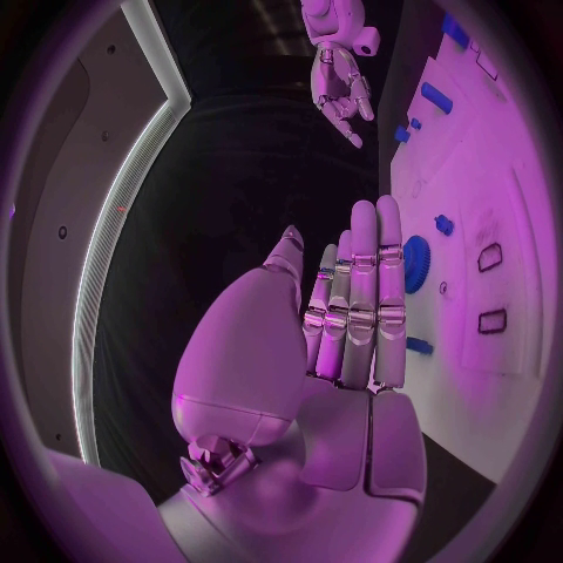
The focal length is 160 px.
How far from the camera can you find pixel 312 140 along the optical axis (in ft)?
2.53

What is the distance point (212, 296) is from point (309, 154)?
2.504ft

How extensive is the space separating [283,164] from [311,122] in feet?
1.13

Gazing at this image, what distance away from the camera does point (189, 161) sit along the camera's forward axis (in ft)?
2.73

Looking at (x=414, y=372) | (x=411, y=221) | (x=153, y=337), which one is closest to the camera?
(x=414, y=372)

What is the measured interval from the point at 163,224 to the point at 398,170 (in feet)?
3.56

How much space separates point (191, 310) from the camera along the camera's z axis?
686mm

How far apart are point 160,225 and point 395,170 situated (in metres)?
1.11

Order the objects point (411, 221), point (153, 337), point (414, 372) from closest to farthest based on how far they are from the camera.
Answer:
1. point (414, 372)
2. point (411, 221)
3. point (153, 337)

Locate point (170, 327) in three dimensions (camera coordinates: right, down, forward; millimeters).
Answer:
(-569, 179, 679)

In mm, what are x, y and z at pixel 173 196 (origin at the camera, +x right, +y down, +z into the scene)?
(-684, -430, 797)

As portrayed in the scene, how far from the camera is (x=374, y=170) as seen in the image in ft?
2.33

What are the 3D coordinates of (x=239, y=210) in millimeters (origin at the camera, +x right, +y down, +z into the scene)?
(-215, -286, 741)

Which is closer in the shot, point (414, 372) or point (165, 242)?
point (414, 372)

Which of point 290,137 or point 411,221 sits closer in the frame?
point 411,221

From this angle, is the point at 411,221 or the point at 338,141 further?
the point at 338,141

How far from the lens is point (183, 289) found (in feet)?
2.31

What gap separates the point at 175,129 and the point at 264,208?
114.6 cm

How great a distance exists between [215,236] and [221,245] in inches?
2.21

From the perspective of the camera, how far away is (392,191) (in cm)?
27.3

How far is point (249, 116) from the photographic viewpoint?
85.0 centimetres

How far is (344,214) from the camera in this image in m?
0.69

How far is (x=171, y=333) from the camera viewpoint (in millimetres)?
674
